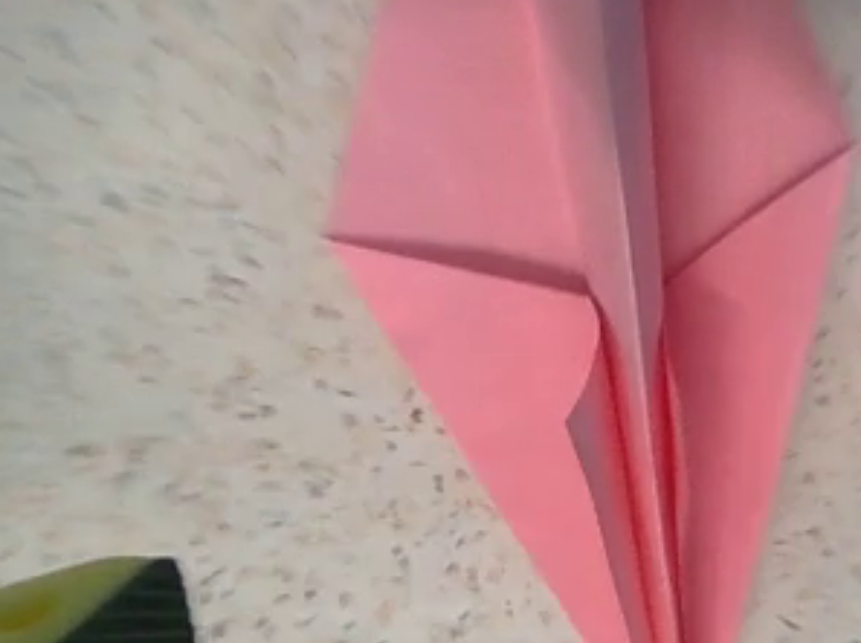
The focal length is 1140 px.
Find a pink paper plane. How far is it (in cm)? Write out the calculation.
Location: (587, 212)
Edge pixels: (341, 190), (818, 302)
Span in pixels = sqrt((818 - 341)^2 + (302 - 190)^2) = 490 px
True span ≈ 9.7 cm
Distance = focal length * true span / span in pixels = 1140 * 9.7 / 490 = 22.6 cm
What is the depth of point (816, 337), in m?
0.221
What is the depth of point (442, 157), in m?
0.227
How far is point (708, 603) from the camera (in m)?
0.214
